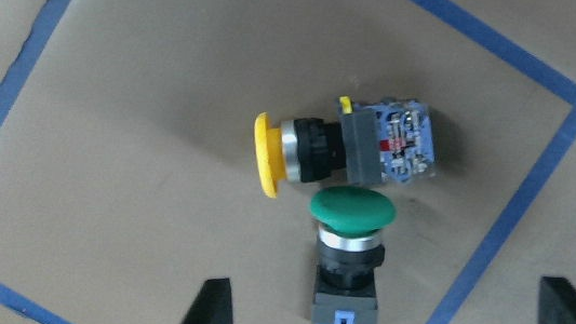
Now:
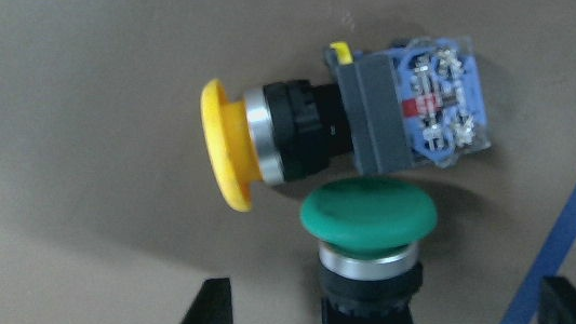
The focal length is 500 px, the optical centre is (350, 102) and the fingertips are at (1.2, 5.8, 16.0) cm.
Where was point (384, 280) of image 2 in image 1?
[357, 252]
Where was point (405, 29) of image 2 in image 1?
[392, 90]
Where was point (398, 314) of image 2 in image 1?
[364, 276]
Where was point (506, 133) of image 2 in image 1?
[452, 168]
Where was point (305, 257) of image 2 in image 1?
[309, 235]
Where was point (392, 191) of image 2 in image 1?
[369, 197]
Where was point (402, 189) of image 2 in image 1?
[375, 196]
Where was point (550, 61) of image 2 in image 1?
[490, 123]
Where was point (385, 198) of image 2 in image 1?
[363, 200]
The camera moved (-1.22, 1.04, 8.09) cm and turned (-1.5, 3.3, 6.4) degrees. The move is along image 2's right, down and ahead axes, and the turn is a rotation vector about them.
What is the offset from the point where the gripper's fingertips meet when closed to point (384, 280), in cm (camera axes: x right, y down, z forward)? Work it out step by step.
Same point in image 1: (357, 252)
Lens distortion: small
With the camera's turn undone = (357, 252) rotated by (1.5, -3.3, -6.4) degrees = (344, 238)
Disparity in y = 238 − 280 = -42 px
Pixels from centre = 238 − 102 = 136 px
Depth = (focal length × move down − pixels from centre × move ahead) ÷ disparity = (500 × 1.04 − 136 × 8.09) ÷ (-42) = (520 − 1100.24) ÷ (-42) = -580.24 ÷ (-42) = 13.8 cm
Right of the camera = (x − centre x) × depth ÷ focal length = (384 − 350) × 13.8 ÷ 500 = 0.9 cm
Down from the camera = (y − centre y) × depth ÷ focal length = (280 − 102) × 13.8 ÷ 500 = 4.9 cm
Offset = (right, down, depth) − fingertips = (0.9, 4.9, 13.8) − (1.2, 5.8, 16.0) = (-0.3, -0.9, -2.2) cm
Is that point where the fingertips would close? maybe
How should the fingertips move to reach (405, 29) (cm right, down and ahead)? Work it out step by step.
Same point in image 1: (392, 90)
Lens distortion: small
With the camera's turn undone = (392, 90) rotated by (1.5, -3.3, -6.4) degrees = (361, 74)
Disparity in y = 74 − 29 = 45 px
Pixels from centre = 74 − 102 = -28 px
Depth = (focal length × move down − pixels from centre × move ahead) ÷ disparity = (500 × 1.04 − (-28) × 8.09) ÷ 45 = (520 − (-226.52)) ÷ 45 = 746.52 ÷ 45 = 16.6 cm
Right of the camera = (x − centre x) × depth ÷ focal length = (405 − 350) × 16.6 ÷ 500 = 1.8 cm
Down from the camera = (y − centre y) × depth ÷ focal length = (29 − 102) × 16.6 ÷ 500 = -2.4 cm
Offset = (right, down, depth) − fingertips = (1.8, -2.4, 16.6) − (1.2, 5.8, 16.0) = (0.6, -8.2, 0.6) cm
Is that point where the fingertips would close? no
